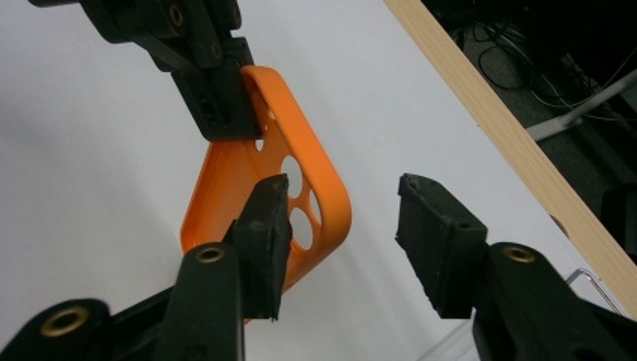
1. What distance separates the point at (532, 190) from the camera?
0.395m
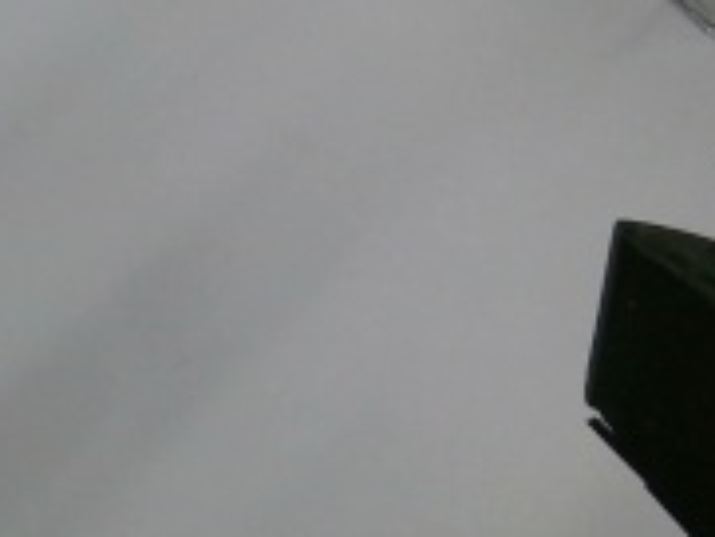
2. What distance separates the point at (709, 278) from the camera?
0.090m
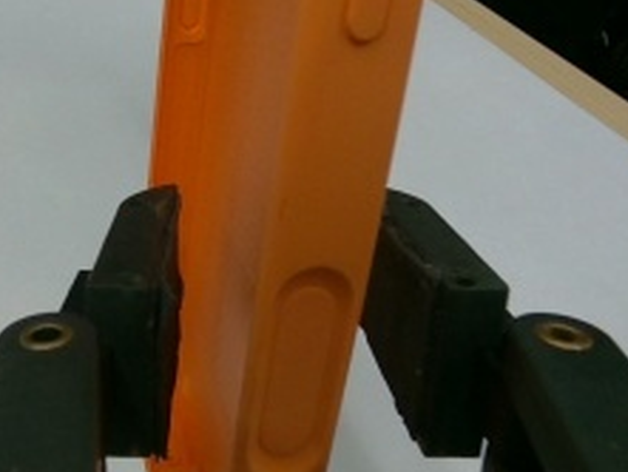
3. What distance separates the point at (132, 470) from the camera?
0.185m
